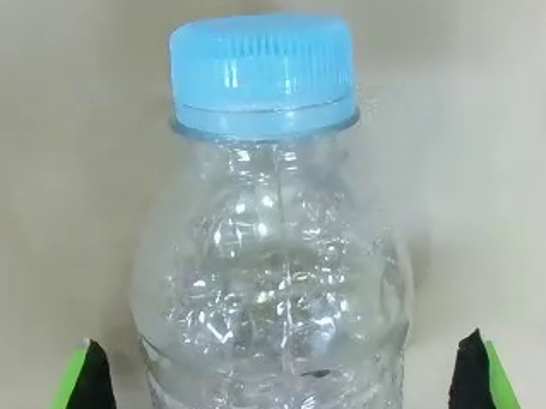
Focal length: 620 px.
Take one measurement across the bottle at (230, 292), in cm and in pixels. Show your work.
Physical size ≈ 5.1 cm
Edges: (130, 292), (404, 292)
Size in the image = 404 − 130 = 274 px
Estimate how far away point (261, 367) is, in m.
0.106
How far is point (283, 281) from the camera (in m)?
0.103
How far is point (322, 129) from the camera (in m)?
0.097
